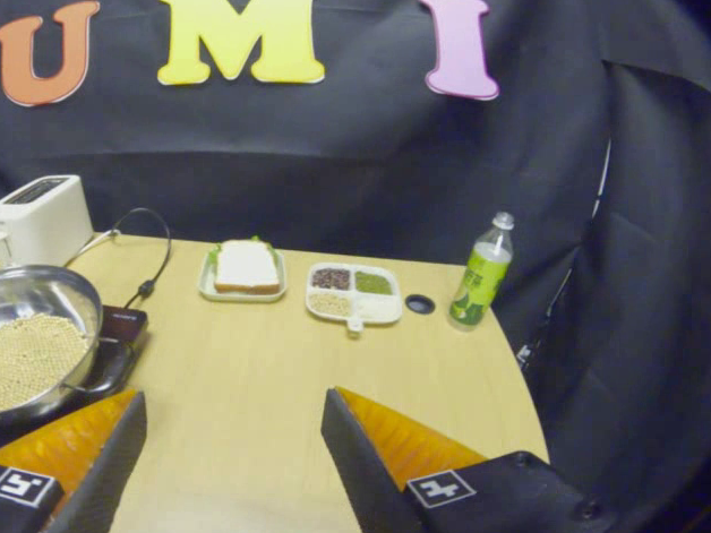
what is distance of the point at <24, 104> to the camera Depth: 51.5 cm.
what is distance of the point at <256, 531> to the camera Depth: 25.4 cm.
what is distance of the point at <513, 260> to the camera Depth: 92.2 cm.
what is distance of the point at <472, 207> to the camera Depth: 85.3 cm.
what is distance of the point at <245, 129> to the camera Depth: 71.1 cm.
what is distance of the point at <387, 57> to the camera Depth: 67.1 cm.
